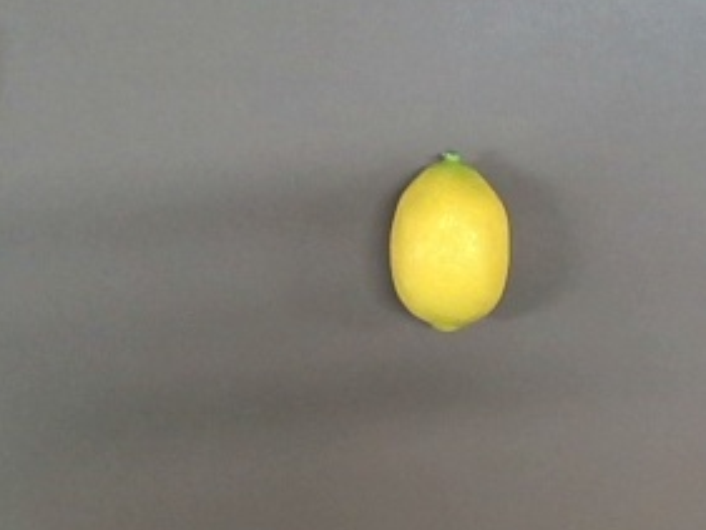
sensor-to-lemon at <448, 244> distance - 483 mm
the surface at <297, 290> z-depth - 571 mm
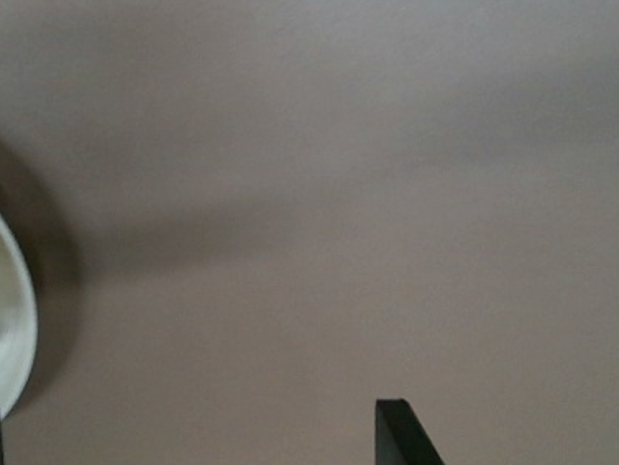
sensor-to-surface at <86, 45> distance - 273 mm
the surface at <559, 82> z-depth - 305 mm
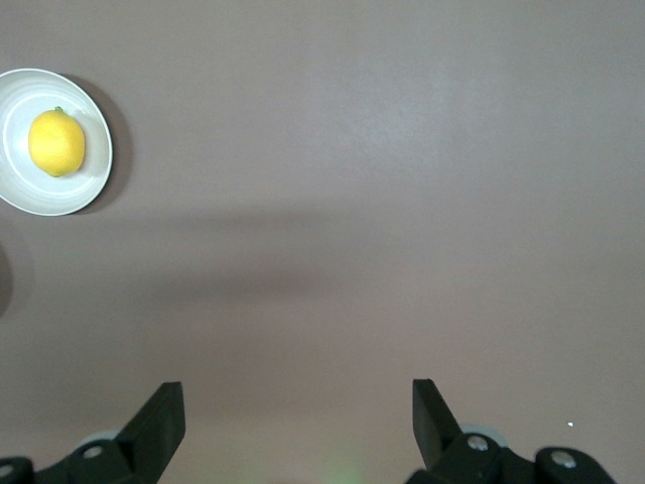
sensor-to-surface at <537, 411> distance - 634 mm
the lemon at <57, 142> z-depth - 507 mm
